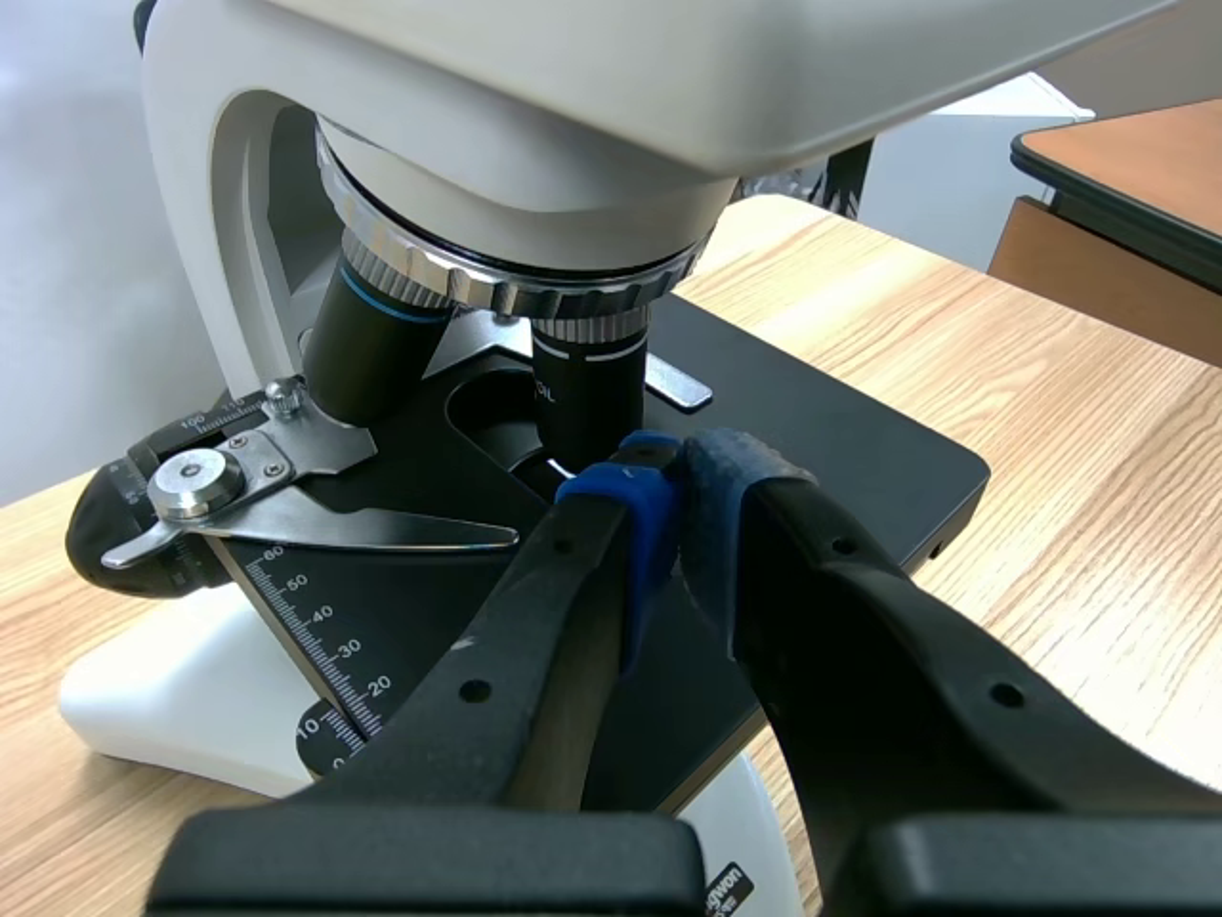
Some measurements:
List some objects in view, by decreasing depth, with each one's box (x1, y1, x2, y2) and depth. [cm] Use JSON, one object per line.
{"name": "brown desk", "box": [989, 99, 1222, 365], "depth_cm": 75.9}
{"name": "brown desk", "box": [0, 199, 1222, 917], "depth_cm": 39.6}
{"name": "white microscope", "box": [61, 0, 1167, 915], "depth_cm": 11.0}

